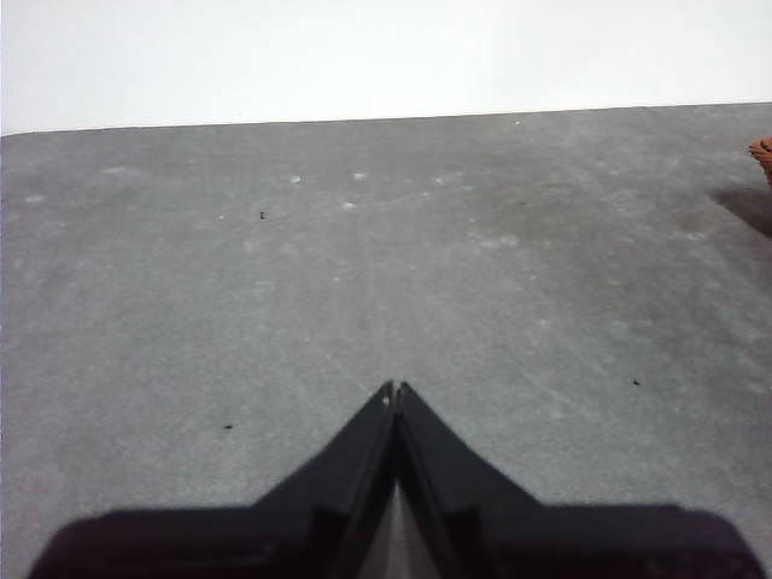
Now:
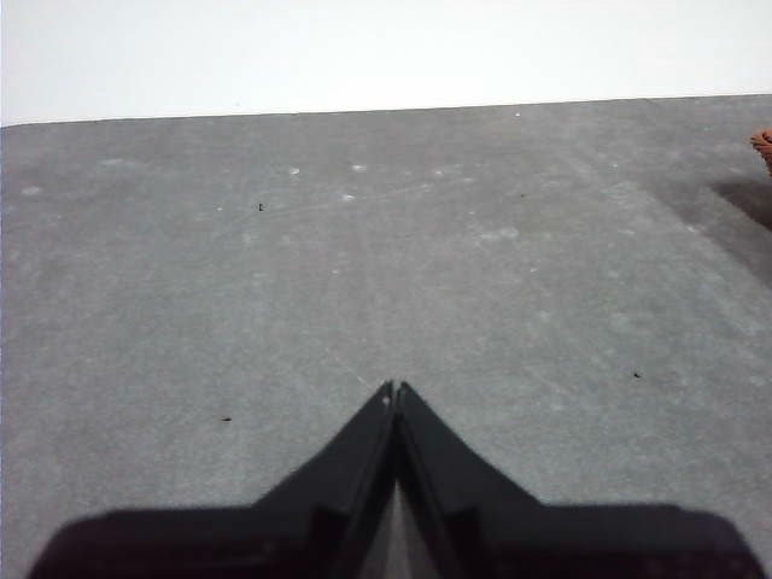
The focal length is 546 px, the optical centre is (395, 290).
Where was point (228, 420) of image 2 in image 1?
[229, 427]
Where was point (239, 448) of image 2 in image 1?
[240, 455]
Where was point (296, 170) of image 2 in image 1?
[297, 178]
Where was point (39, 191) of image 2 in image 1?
[41, 199]
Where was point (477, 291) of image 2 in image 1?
[477, 299]
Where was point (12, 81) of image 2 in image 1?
[16, 90]
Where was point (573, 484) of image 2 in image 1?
[573, 491]
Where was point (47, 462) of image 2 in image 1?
[49, 470]
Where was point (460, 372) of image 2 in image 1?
[460, 379]
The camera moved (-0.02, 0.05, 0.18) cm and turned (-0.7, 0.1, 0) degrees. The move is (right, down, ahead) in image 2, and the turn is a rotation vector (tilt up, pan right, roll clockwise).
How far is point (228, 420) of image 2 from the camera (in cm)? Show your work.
Match in image 1: (229, 427)
Lens distortion: small
With the camera's turn undone = (229, 427) rotated by (0.7, -0.1, 0) degrees = (228, 420)
Parallax in x = 228 - 228 = 0 px, too small to triangulate
Estimated depth ≈ 27.0 cm
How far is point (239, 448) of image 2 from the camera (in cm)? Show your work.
Match in image 1: (240, 455)
Lens distortion: small
With the camera's turn undone = (240, 455) rotated by (0.7, -0.1, 0) degrees = (240, 448)
Parallax in x = 240 - 239 = 1 px, too small to triangulate
Estimated depth ≈ 25.6 cm
